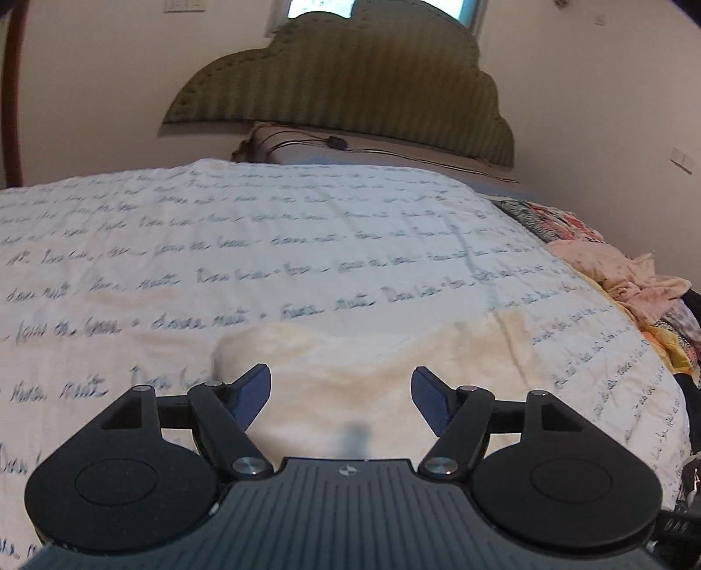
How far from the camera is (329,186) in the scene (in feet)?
2.014

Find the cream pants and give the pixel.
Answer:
(350, 350)

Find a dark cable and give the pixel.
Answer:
[336,142]

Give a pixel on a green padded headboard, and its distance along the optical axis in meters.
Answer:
[347,92], 1.287 meters

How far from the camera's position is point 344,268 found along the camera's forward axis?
0.396 meters

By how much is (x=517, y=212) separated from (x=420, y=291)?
83.1 centimetres

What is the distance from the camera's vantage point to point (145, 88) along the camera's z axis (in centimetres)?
94.3

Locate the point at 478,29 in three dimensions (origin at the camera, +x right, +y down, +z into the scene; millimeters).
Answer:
(741, -1519, 1296)

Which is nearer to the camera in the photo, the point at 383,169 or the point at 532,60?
the point at 383,169

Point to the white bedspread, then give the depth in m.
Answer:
(263, 246), 0.397 m

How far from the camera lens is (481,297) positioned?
417 millimetres

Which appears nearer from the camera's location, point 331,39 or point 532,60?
point 331,39

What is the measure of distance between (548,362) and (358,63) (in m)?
1.430

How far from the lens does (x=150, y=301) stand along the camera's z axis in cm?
27.7

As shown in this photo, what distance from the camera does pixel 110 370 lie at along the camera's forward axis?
0.675 feet

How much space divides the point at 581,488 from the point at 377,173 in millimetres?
780

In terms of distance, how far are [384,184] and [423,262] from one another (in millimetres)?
307

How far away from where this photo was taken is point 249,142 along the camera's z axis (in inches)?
46.38

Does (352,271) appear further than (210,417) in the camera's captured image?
Yes

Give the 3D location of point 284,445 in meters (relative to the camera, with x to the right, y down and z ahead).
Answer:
(-0.037, 0.087, 0.174)

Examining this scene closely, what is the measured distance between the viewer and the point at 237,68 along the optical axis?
41.12 inches
